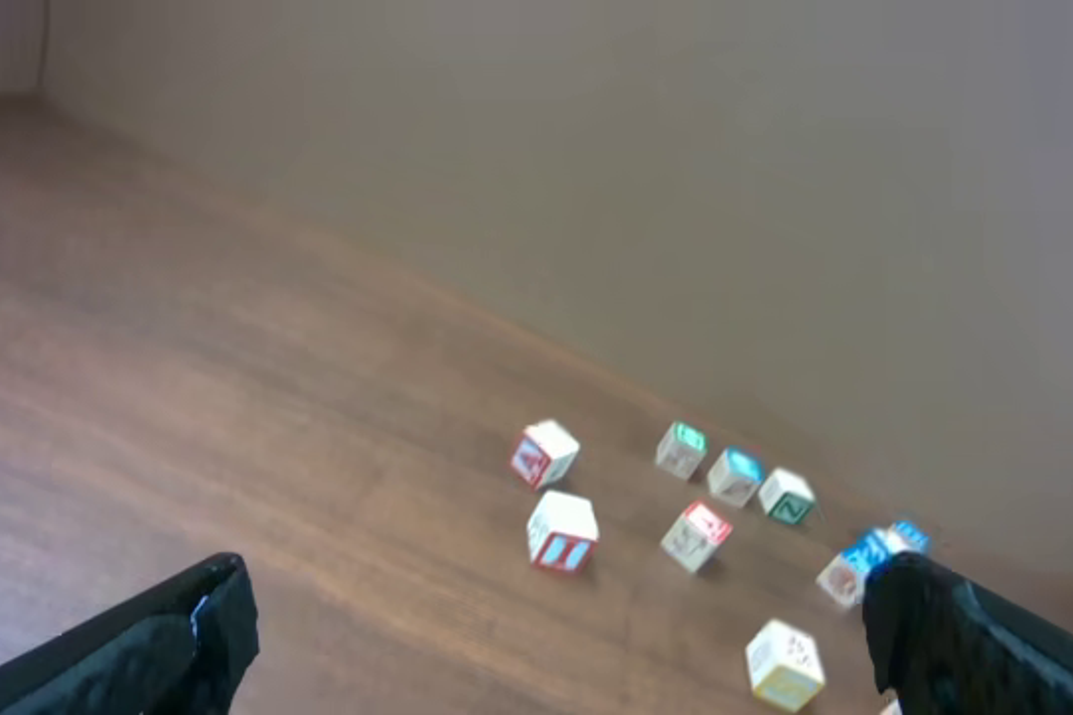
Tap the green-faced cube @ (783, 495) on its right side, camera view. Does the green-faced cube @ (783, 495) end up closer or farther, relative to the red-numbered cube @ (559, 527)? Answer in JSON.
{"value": "closer"}
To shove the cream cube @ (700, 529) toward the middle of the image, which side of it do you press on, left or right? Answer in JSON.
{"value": "right"}
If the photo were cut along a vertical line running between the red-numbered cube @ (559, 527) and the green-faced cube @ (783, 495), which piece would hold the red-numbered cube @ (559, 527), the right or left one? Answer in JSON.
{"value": "left"}
